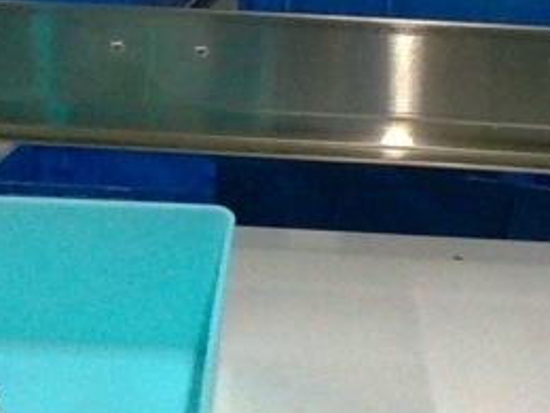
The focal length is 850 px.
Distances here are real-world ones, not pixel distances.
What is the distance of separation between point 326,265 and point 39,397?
0.762ft

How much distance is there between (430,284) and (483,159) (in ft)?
0.316

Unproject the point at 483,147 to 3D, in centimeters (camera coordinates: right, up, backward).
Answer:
(14.6, 4.1, -59.8)

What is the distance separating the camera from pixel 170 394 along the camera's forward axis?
1.614 feet

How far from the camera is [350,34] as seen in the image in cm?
56.4

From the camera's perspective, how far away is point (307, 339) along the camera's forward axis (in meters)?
0.551

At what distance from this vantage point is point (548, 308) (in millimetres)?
593

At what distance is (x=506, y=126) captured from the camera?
0.590 m

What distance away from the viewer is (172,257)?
0.496 meters

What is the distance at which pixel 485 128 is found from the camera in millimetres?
592

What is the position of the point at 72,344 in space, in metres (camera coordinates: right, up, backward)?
(-0.124, -0.085, -0.524)

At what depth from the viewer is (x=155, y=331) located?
1.708 ft

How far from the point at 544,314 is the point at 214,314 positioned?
0.284 metres

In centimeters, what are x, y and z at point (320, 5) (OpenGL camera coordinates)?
(3.1, 13.5, -57.4)

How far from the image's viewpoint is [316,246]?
2.135 ft
